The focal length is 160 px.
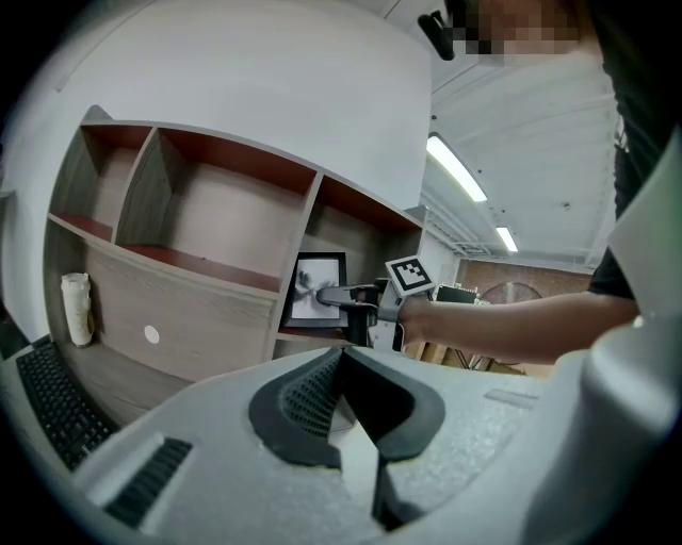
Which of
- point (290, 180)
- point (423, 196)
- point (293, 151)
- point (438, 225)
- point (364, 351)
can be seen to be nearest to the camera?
point (364, 351)

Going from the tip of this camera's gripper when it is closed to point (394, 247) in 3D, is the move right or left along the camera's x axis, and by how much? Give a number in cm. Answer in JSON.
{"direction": "right", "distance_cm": 13.1}

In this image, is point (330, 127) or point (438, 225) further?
point (438, 225)

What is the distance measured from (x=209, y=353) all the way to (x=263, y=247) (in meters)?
0.301

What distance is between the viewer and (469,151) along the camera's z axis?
140.0cm

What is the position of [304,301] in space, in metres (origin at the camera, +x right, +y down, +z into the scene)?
(-0.067, 0.056, 0.283)

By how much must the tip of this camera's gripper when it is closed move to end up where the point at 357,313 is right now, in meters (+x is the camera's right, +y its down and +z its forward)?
(0.019, 0.020, 0.157)

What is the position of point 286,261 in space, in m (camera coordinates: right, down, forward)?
(-0.095, -0.016, 0.267)

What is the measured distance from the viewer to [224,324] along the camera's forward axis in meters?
0.314

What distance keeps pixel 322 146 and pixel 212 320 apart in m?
0.500

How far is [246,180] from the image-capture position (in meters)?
0.295

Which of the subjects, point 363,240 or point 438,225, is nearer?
point 363,240

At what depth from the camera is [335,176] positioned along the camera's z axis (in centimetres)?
24.4

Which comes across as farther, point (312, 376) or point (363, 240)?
point (363, 240)

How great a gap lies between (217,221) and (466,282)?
5.838 meters

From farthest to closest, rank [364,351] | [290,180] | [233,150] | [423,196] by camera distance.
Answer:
[423,196], [290,180], [233,150], [364,351]

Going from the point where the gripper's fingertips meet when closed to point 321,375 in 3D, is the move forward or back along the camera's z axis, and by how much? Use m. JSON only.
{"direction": "back", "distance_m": 0.029}

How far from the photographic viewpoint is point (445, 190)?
7.518 ft

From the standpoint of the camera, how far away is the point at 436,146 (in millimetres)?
1156

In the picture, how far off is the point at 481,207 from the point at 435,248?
1.772 m

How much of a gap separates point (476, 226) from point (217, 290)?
4.295 meters

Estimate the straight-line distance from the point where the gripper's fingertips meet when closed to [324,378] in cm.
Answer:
3.3

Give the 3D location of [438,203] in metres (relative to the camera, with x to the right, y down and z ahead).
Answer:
(1.860, -1.288, 2.692)

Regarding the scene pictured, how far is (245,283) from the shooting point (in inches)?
9.05

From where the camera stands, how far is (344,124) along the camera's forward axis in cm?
35.9

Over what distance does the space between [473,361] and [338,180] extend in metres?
2.329

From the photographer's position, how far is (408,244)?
0.367m
